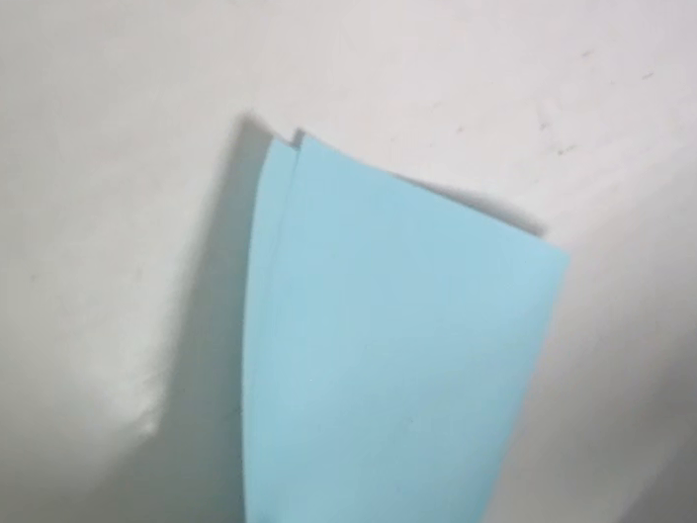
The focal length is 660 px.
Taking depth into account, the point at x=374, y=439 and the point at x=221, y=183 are 48 millimeters apart.
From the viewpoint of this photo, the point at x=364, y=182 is 95 millimeters away.
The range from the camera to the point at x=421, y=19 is 95 millimeters.
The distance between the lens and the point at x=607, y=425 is 143 millimeters.
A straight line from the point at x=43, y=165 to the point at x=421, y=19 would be 55 millimeters long.
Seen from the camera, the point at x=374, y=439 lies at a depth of 108 millimeters.
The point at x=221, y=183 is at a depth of 83 millimeters.
